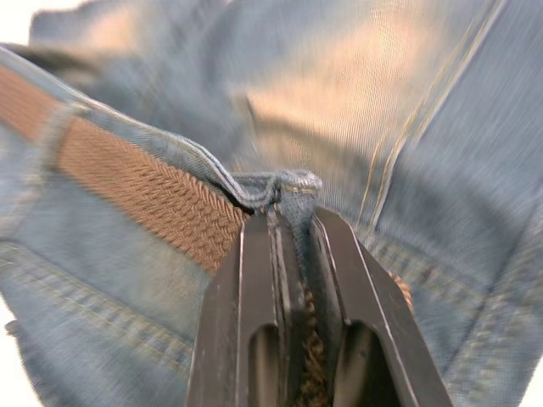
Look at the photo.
Estimate the distance from the camera to the spot at pixel (130, 278). Answer in a sentence.

The spot at pixel (130, 278) sits about 11.1 centimeters away.

The spot at pixel (412, 386) is less than 9 centimeters from camera, true? Answer yes or no.

Yes

Could you figure out which of the spot at pixel (201, 86) and the spot at pixel (461, 305) is farther away? Tell me briefly.

The spot at pixel (201, 86), by depth.

